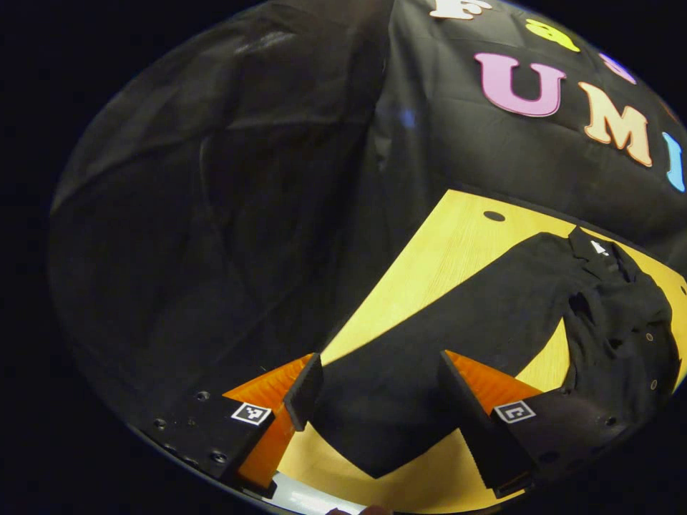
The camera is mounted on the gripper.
> depth of the spot at pixel (x=266, y=288)
Use cm. Answer in a sentence.
The z-distance from the camera to the spot at pixel (x=266, y=288) is 41.0 centimeters.
> From where the camera is, is the spot at pixel (x=491, y=409) the more distant one compared to the spot at pixel (x=424, y=227)?
No.
> So is the spot at pixel (x=398, y=196) further from the camera than 100 centimeters, would you say?
No.
> If I drew a straight line from the spot at pixel (x=491, y=409) to the spot at pixel (x=559, y=319), how long would it be? Use cm. Answer in a sentence.
The real-world distance between the spot at pixel (x=491, y=409) and the spot at pixel (x=559, y=319) is approximately 21.5 centimeters.
> Any idea how far the spot at pixel (x=398, y=196) is from the spot at pixel (x=266, y=288)? Use cm. Answer in a sentence.
The spot at pixel (x=398, y=196) and the spot at pixel (x=266, y=288) sit about 64.4 centimeters from each other.
> Based on this photo, what's the distance between the spot at pixel (x=240, y=220) and the spot at pixel (x=424, y=227)? Use cm. Answer in a sentence.
The vector from the spot at pixel (x=240, y=220) to the spot at pixel (x=424, y=227) has a length of 30.0 centimeters.
> Looking at this photo, what's the depth of the spot at pixel (x=559, y=319)? Use cm. Answer in a sentence.
The spot at pixel (x=559, y=319) has a depth from the camera of 16.2 centimeters.
